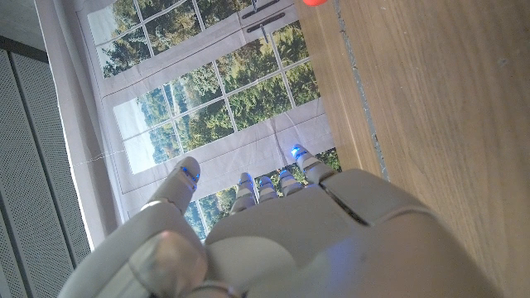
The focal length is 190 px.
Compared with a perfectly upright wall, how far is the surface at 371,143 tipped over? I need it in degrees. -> 90
